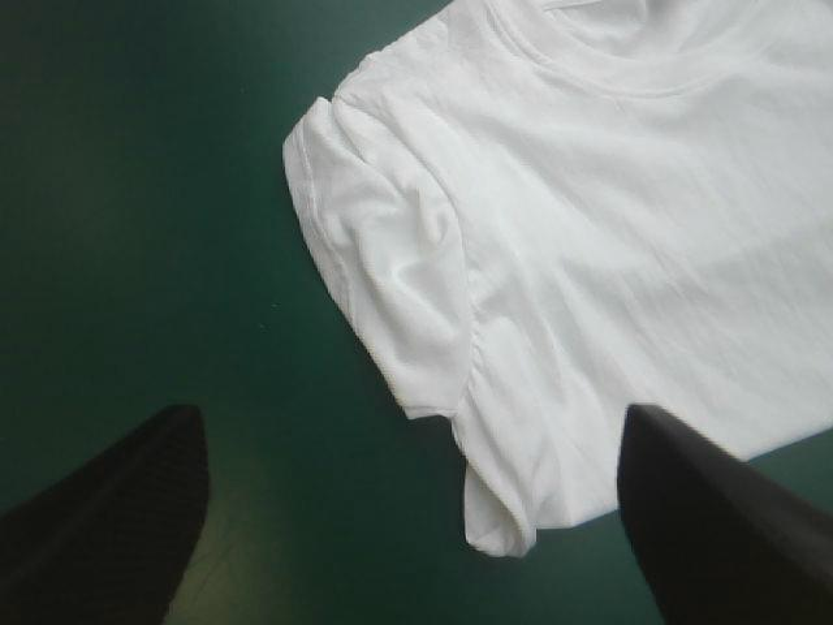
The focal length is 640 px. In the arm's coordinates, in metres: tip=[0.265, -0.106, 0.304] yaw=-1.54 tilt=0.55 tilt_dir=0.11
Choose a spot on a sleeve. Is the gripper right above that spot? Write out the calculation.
Sleeve: pixel (392, 274)
Spot straight below the gripper: (438, 418)
Offset right in the image ≈ -0.021 m
Offset up in the image ≈ 0.074 m
Image right, in the arm's axes = (cos(yaw), sin(yaw)) = (cos(-1.54), sin(-1.54)) = (0.031, -1.000)
Image up, in the arm's axes = (-sin(yaw), cos(yaw)) = (1.000, 0.031)
Move = offset right × image right + offset up × image up = -0.021 × (0.031, -1.000) + 0.074 × (1.000, 0.031) = (0.073, 0.023) m
Target = tip + move = (0.265, -0.106) + (0.073, 0.023) = (0.338, -0.083) m
Length of the move = √(0.073² + 0.023²) = 0.077 m
Lined up (within 0.02 m)? 0.077 ≥ 0.02, so no
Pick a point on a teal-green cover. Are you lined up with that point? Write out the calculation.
Teal-green cover: pixel (158, 261)
Spot straight below the gripper: (438, 418)
Offset right in the image ≈ -0.157 m
Offset up in the image ≈ 0.093 m
Image right, in the arm's axes = (cos(yaw), sin(yaw)) = (cos(-1.54), sin(-1.54)) = (0.031, -1.000)
Image up, in the arm's axes = (-sin(yaw), cos(yaw)) = (1.000, 0.031)
Move = offset right × image right + offset up × image up = -0.157 × (0.031, -1.000) + 0.093 × (1.000, 0.031) = (0.088, 0.160) m
Target = tip + move = (0.265, -0.106) + (0.088, 0.160) = (0.353, 0.054) m
Length of the move = √(0.088² + 0.160²) = 0.183 m
Lined up (within 0.02 m)? 0.183 ≥ 0.02, so no
